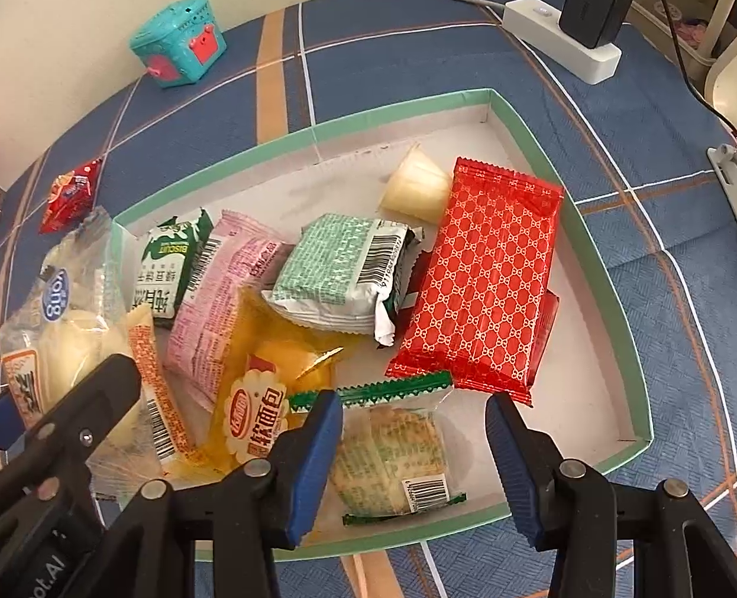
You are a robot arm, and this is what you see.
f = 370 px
350 millimeters: is the round pastry packet at (388, 455) farther than that from the camera?
Answer:
No
Can you tell how far the jelly cup at (418, 189) is from the camera, in mm? Roughly is fine.
Answer:
178 millimeters
What distance is there between the jelly cup at (418, 189) and pixel (518, 387), in mm? Roughly is fine.
Answer:
107 millimeters
Which of the box at (309, 133) and the green packet at (338, 278) is at the front, depth-wise?
Answer:
The green packet
